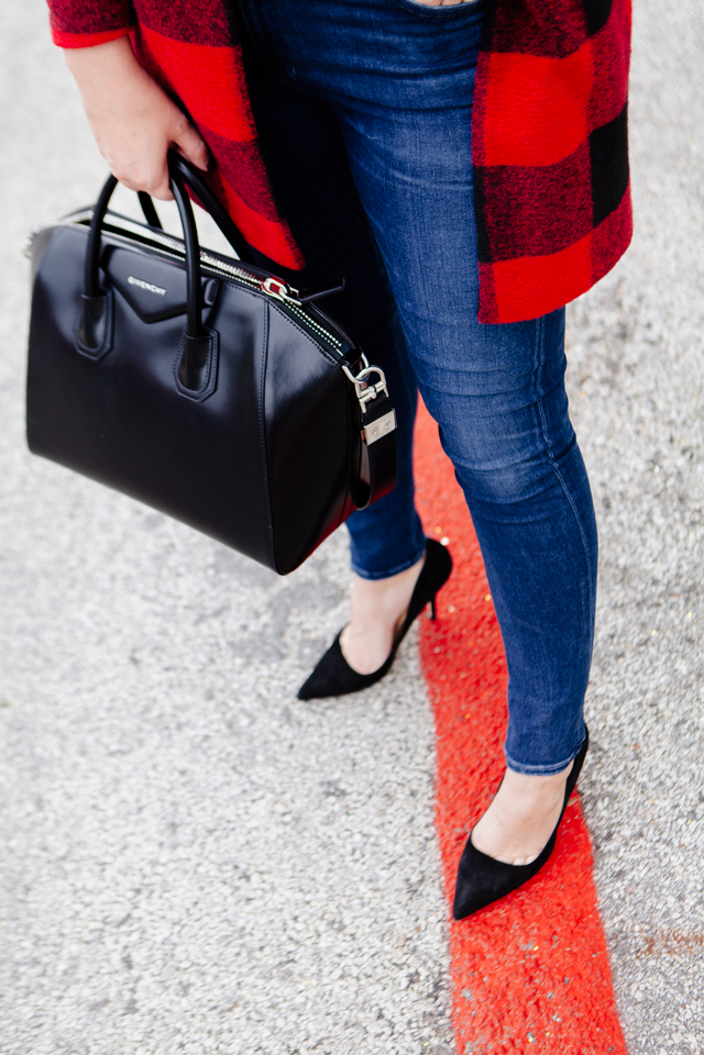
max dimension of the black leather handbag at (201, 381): 34.2cm
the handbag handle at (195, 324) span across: 13.0cm
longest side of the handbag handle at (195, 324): 18.5cm
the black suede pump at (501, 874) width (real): 6.7cm
